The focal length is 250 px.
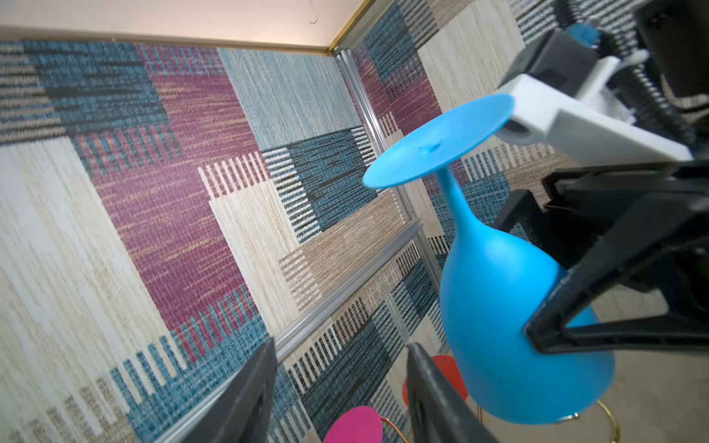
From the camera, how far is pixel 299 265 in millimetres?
560

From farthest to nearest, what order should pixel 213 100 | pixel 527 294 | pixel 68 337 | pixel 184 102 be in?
pixel 213 100 → pixel 184 102 → pixel 68 337 → pixel 527 294

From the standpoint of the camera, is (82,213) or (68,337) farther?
(82,213)

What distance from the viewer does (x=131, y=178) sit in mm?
389

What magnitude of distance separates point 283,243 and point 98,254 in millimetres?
289

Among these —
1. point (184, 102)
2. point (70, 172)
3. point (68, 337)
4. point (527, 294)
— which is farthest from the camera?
point (184, 102)

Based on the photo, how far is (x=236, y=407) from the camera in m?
0.06

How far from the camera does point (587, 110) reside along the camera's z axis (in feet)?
0.41

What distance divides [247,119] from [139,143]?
20.2 cm

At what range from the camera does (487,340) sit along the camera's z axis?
0.13 m

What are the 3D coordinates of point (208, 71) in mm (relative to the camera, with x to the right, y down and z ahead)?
(-265, -270, 502)

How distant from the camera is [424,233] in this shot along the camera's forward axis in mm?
855

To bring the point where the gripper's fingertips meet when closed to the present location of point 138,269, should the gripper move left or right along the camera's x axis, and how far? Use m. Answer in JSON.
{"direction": "left", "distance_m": 0.305}

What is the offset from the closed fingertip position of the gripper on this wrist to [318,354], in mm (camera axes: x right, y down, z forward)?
(-48, 240, 459)

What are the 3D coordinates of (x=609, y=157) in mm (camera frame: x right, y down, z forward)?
(152, -30, 140)

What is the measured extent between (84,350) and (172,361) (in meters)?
0.11

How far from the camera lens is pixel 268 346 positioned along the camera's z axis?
9.0cm

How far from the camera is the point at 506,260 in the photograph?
0.13m

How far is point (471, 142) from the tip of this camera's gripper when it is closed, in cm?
9.4

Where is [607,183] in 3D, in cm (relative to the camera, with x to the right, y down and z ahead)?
(14.6, -1.6, 13.6)

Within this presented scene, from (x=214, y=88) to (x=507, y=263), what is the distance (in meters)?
0.57

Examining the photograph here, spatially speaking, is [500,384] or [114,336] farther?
[114,336]

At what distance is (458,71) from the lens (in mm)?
614

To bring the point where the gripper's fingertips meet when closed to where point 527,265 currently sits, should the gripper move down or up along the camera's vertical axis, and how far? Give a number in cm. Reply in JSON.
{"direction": "up", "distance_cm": 2.5}

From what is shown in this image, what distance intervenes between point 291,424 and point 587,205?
0.57 meters

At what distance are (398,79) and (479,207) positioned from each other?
0.42 metres

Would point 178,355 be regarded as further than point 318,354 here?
No
